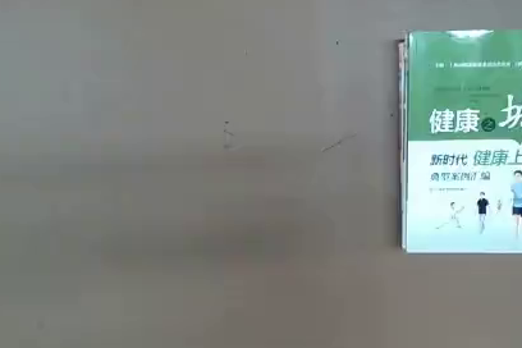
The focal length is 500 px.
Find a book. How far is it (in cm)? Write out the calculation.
Pixel: (486, 94)
Edge pixels: (489, 30), (489, 252)
Size in the image = 252 - 30 = 222 px
Real size ≈ 23.9 cm
Distance from the camera = focal length · real size / size in the image = 500 · 23.9 / 222 = 53.8 cm
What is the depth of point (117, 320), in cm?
63.1
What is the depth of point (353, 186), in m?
0.586
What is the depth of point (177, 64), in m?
0.566
